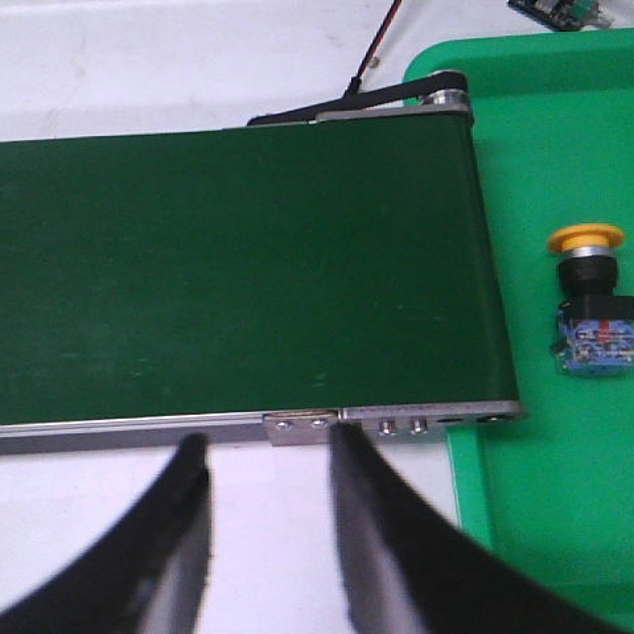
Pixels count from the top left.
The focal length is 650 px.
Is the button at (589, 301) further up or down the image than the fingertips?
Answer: In the image, the button at (589, 301) appears further up.
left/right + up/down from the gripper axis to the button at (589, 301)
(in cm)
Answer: The sideways and vertical offset from the gripper's axis to the button at (589, 301) is 15.8 centimetres to the right and 4.4 centimetres down.
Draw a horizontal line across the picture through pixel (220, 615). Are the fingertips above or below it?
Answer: The fingertips appear above pixel (220, 615) in the picture.
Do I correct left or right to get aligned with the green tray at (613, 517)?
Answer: The side of the gripper that the green tray at (613, 517) is on is the right.
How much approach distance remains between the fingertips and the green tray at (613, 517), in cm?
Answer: Only counting the approach direction, the green tray at (613, 517) is forward of the fingertip plane by 16.4 centimetres.
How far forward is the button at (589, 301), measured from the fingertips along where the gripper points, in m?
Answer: Along where the gripper points, the separation between its tips and the button at (589, 301) is 0.211 metres.
